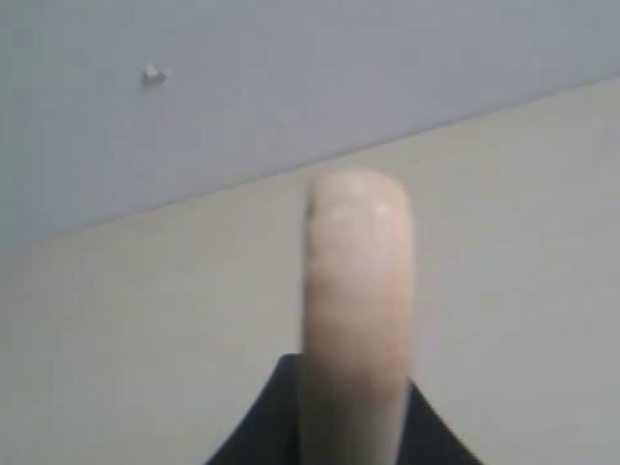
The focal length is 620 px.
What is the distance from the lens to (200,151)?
0.571 meters

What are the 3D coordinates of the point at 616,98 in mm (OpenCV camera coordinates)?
(217, -95, 437)

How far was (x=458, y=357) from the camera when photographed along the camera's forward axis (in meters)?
0.339

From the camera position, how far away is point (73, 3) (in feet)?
1.615

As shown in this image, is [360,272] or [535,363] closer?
[360,272]

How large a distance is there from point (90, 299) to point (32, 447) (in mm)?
144

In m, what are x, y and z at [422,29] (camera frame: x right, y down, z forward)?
(0.083, -0.149, 0.458)

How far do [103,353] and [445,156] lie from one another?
0.303 meters

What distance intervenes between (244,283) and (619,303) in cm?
26.1

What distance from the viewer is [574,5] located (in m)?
0.428

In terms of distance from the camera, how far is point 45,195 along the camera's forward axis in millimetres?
640

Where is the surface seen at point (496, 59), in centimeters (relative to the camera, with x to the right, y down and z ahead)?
(13.9, -13.0, 46.4)

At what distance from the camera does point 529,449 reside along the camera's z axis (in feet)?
0.932

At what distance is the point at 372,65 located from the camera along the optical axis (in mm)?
484

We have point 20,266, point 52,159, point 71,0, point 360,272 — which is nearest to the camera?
point 360,272

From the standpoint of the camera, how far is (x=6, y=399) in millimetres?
503

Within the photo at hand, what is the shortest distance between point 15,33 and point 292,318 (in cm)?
32.9

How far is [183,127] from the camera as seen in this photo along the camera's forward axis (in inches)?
21.90

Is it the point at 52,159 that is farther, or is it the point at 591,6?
the point at 52,159

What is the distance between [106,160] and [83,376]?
0.695 feet

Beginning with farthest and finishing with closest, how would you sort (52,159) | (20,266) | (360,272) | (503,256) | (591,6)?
(20,266) → (52,159) → (591,6) → (503,256) → (360,272)

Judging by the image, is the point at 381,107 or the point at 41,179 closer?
the point at 381,107

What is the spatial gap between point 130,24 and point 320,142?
0.177 meters
